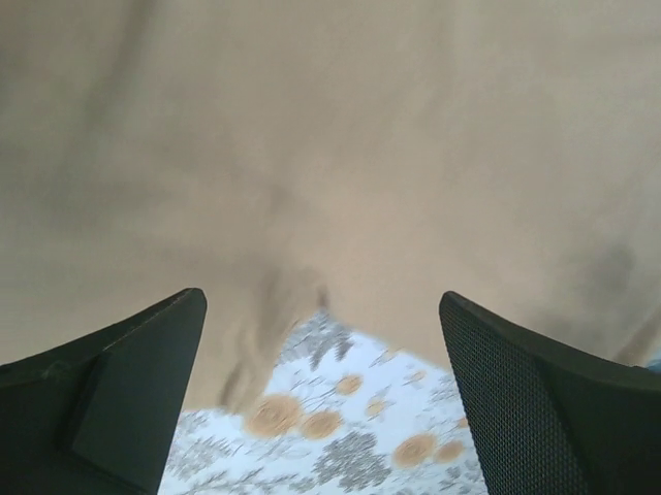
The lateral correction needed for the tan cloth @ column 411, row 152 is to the right.
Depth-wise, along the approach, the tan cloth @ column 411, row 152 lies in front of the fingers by 10 cm.
